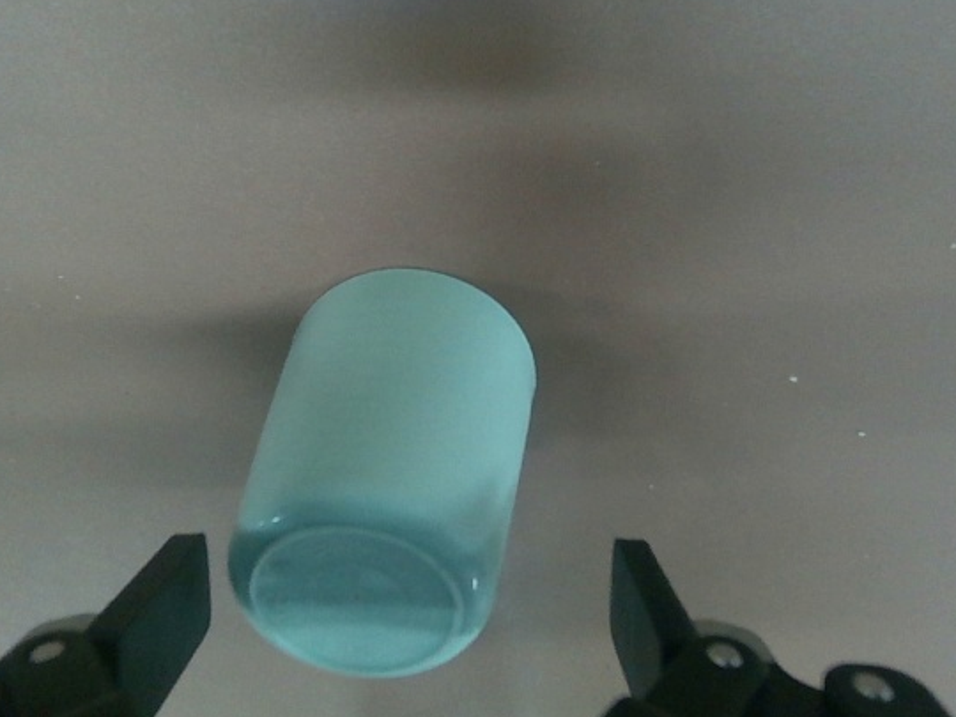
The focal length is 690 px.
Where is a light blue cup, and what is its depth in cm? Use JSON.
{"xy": [377, 501], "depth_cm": 12.9}
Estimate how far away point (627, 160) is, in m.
0.178
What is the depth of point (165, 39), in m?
0.170
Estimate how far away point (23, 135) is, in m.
0.183
